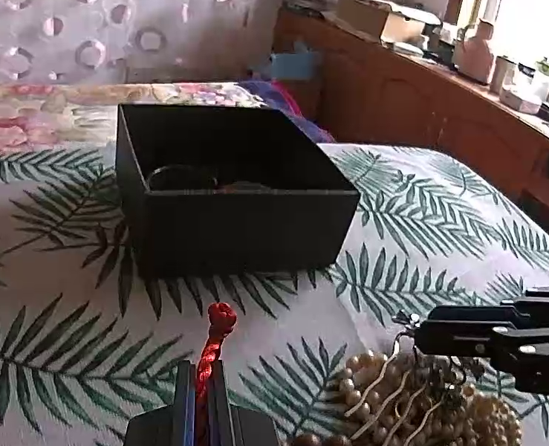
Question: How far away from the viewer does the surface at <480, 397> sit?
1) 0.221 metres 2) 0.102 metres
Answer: 1) 0.221 metres

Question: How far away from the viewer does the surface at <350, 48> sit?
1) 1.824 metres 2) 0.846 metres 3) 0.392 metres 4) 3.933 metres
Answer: 1) 1.824 metres

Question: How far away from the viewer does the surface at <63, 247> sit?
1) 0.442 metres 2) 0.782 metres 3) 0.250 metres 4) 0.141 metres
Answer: 3) 0.250 metres

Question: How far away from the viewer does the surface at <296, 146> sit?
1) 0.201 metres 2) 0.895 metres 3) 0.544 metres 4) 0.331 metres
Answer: 4) 0.331 metres

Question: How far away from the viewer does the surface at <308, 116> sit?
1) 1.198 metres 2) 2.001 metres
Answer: 2) 2.001 metres

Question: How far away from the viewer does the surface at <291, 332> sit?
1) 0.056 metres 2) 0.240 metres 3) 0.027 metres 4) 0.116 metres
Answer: 2) 0.240 metres

